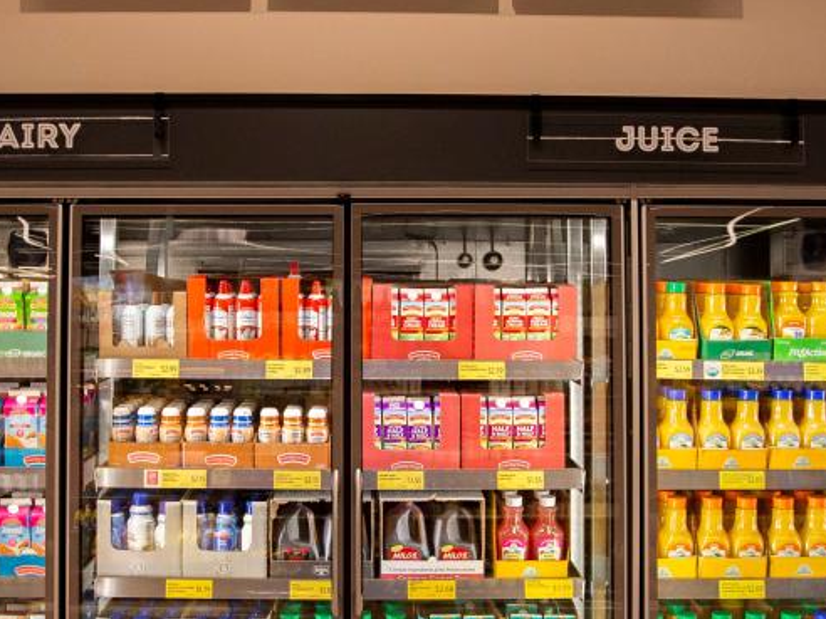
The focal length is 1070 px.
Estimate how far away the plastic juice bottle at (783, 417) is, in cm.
323.2
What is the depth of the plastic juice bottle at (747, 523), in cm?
323.6
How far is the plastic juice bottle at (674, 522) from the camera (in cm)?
325.4
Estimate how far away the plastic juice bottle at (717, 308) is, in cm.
323.6
